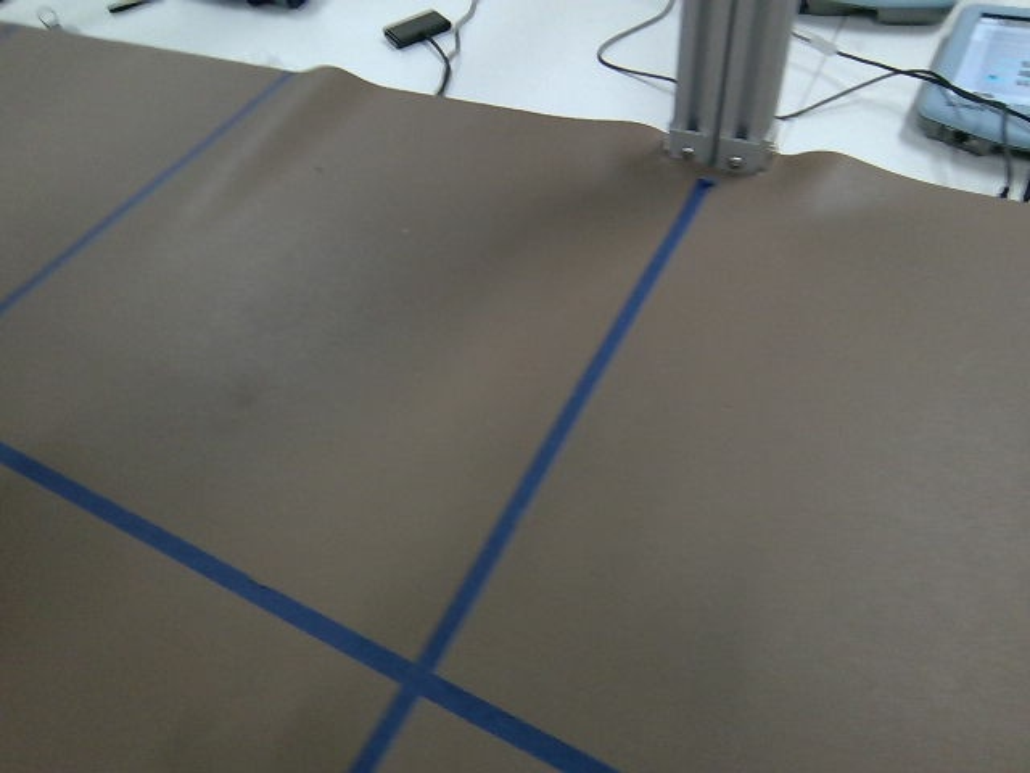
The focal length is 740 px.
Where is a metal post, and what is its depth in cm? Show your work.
Position in the image: (734, 41)
Endpoints: (678, 71), (778, 88)
Apparent span = sqrt((778 - 678)^2 + (88 - 71)^2) = 101 px
Real span ≈ 6.1 cm
Distance = focal length * real span / apparent span = 740 * 6.1 / 101 = 44.7 cm
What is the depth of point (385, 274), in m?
0.480
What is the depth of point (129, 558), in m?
0.372
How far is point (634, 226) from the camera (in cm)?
47.9
